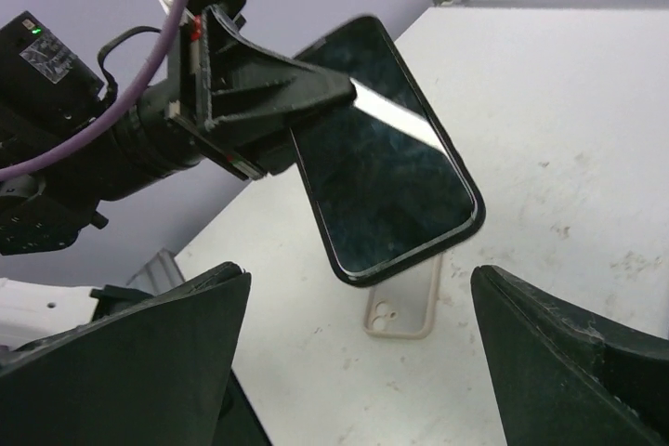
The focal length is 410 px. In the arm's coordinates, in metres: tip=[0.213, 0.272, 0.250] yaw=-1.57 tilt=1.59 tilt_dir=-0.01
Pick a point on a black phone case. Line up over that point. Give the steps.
Black phone case: at (371, 279)
Going straight down, the gripper lands at: (511, 431)
Gap right in the image ≈ -0.008 m
Gap up in the image ≈ 0.014 m
Image right, in the arm's axes = (cos(yaw), sin(yaw)) = (cos(-1.57), sin(-1.57)) = (0.001, -1.000)
Image up, in the arm's axes = (-sin(yaw), cos(yaw)) = (1.000, 0.001)
Move = gap right × image right + gap up × image up = -0.008 × (0.001, -1.000) + 0.014 × (1.000, 0.001) = (0.014, 0.008) m
Target = tip + move = (0.213, 0.272) + (0.014, 0.008) = (0.227, 0.280) m
Distance to move = √(0.014² + 0.008²) = 0.016 m
Lined up already (within 0.02 m)? 0.016 < 0.02, so yes
